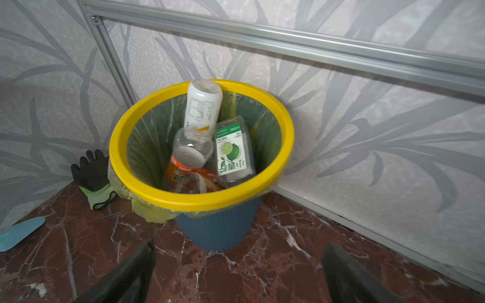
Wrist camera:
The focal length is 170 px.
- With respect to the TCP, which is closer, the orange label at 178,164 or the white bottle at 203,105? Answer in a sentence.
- Considering the orange label at 178,164 and the white bottle at 203,105, the one nearest the gripper tips turns out to be the orange label.
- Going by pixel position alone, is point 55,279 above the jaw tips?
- No.
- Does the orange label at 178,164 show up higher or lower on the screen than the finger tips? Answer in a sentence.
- The orange label at 178,164 is higher in the picture.
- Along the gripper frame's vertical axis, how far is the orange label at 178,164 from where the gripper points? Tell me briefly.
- It's 51 millimeters down.
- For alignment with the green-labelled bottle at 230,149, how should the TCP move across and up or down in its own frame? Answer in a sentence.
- It's 7 millimeters left and 49 millimeters down in the gripper's frame.
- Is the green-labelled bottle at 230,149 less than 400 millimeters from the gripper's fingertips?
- yes
